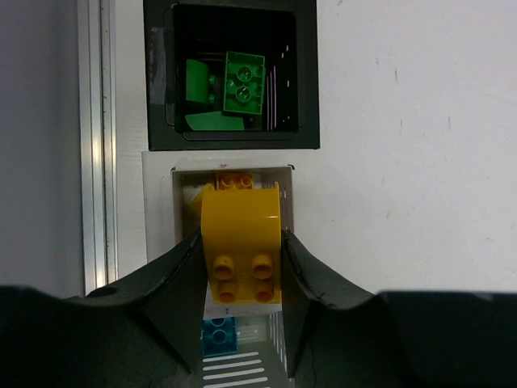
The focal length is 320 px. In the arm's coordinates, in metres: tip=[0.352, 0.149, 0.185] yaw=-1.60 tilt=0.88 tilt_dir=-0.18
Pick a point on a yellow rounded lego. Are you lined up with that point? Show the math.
Yellow rounded lego: pixel (241, 242)
Where the gripper would land if lowered vertically: (244, 233)
Error right in the image ≈ -0.003 m
Error up in the image ≈ -0.001 m
Image right, in the arm's axes = (cos(yaw), sin(yaw)) = (cos(-1.60), sin(-1.60)) = (-0.029, -1.000)
Image up, in the arm's axes = (-sin(yaw), cos(yaw)) = (1.000, -0.029)
Move = error right × image right + error up × image up = -0.003 × (-0.029, -1.000) + (-0.001) × (1.000, -0.029) = (-0.001, 0.003) m
New position = tip + move = (0.352, 0.149) + (-0.001, 0.003) = (0.351, 0.152) m
Distance to move = √((-0.001)² + 0.003²) = 0.003 m
Lined up (within 0.02 m)? 0.003 < 0.02, so yes
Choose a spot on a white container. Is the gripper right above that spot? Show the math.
White container: pixel (158, 211)
Where the gripper would land if lowered vertically: (244, 233)
Error right in the image ≈ -0.045 m
Error up in the image ≈ 0.008 m
Image right, in the arm's axes = (cos(yaw), sin(yaw)) = (cos(-1.60), sin(-1.60)) = (-0.029, -1.000)
Image up, in the arm's axes = (-sin(yaw), cos(yaw)) = (1.000, -0.029)
Move = error right × image right + error up × image up = -0.045 × (-0.029, -1.000) + 0.008 × (1.000, -0.029) = (0.009, 0.045) m
New position = tip + move = (0.352, 0.149) + (0.009, 0.045) = (0.361, 0.194) m
Distance to move = √(0.009² + 0.045²) = 0.046 m
Lined up (within 0.02 m)? 0.046 ≥ 0.02, so no
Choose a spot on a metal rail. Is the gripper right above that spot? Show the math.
Metal rail: pixel (101, 145)
Where the gripper would land if lowered vertically: (244, 233)
Error right in the image ≈ -0.122 m
Error up in the image ≈ 0.065 m
Image right, in the arm's axes = (cos(yaw), sin(yaw)) = (cos(-1.60), sin(-1.60)) = (-0.029, -1.000)
Image up, in the arm's axes = (-sin(yaw), cos(yaw)) = (1.000, -0.029)
Move = error right × image right + error up × image up = -0.122 × (-0.029, -1.000) + 0.065 × (1.000, -0.029) = (0.069, 0.120) m
New position = tip + move = (0.352, 0.149) + (0.069, 0.120) = (0.421, 0.269) m
Distance to move = √(0.069² + 0.120²) = 0.138 m
Lined up (within 0.02 m)? 0.138 ≥ 0.02, so no
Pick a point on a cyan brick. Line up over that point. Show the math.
Cyan brick: pixel (220, 336)
Where the gripper would land if lowered vertically: (244, 233)
Error right in the image ≈ -0.004 m
Error up in the image ≈ -0.115 m
Image right, in the arm's axes = (cos(yaw), sin(yaw)) = (cos(-1.60), sin(-1.60)) = (-0.029, -1.000)
Image up, in the arm's axes = (-sin(yaw), cos(yaw)) = (1.000, -0.029)
Move = error right × image right + error up × image up = -0.004 × (-0.029, -1.000) + (-0.115) × (1.000, -0.029) = (-0.115, 0.007) m
New position = tip + move = (0.352, 0.149) + (-0.115, 0.007) = (0.237, 0.156) m
Distance to move = √((-0.115)² + 0.007²) = 0.115 m
Lined up to begin with (within 0.02 m)? 0.115 ≥ 0.02, so no
